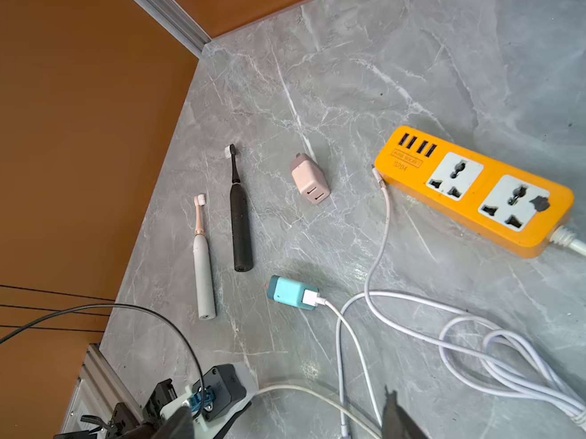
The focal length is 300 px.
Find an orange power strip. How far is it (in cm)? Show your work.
Position in the image: (507, 203)
Endpoints: (387, 143), (556, 228)
Size in pixels = sqrt((556 - 387)^2 + (228 - 143)^2) = 189 px
True size ≈ 15.7 cm
Distance = focal length * true size / size in pixels = 300 * 15.7 / 189 = 24.9 cm
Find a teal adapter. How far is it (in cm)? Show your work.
Position in the image: (285, 290)
Endpoints: (268, 285), (317, 300)
Size in pixels = sqrt((317 - 268)^2 + (300 - 285)^2) = 51 px
True size ≈ 6.2 cm
Distance = focal length * true size / size in pixels = 300 * 6.2 / 51 = 36.5 cm
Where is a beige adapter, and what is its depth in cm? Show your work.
Position in the image: (308, 177)
Endpoints: (297, 154), (320, 201)
Size in pixels = sqrt((320 - 297)^2 + (201 - 154)^2) = 52 px
True size ≈ 6.1 cm
Distance = focal length * true size / size in pixels = 300 * 6.1 / 52 = 35.2 cm
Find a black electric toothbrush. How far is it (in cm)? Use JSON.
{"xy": [243, 262], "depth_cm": 42.0}
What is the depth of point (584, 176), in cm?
23.2
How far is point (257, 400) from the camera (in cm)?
37.1
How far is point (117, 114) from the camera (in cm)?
64.4
